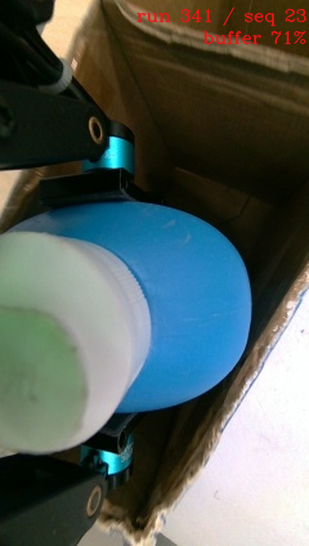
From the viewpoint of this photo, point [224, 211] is 23.8cm away.
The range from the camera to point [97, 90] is 11.0cm.
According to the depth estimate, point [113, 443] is 8.0cm from the camera.
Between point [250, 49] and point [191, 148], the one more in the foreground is point [250, 49].
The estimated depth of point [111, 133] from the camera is 8.1cm.
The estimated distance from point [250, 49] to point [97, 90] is 5.9cm.
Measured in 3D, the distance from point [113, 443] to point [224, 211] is 20.1cm.
